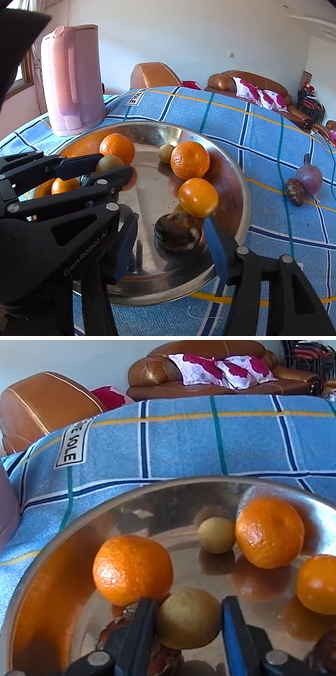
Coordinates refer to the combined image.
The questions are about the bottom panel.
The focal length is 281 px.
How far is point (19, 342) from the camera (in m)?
1.459
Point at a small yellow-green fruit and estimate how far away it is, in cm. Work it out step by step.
Pixel: (216, 534)
Opposite edges: (215, 516), (215, 554)
Apparent span = 554 - 516 = 38 px
Physical span ≈ 2.6 cm
Depth = focal length × physical span / apparent span = 281 × 2.6 / 38 = 19.2 cm
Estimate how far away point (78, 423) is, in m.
0.297
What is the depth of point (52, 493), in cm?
25.9
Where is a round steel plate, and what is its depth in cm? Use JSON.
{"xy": [50, 570], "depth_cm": 15.5}
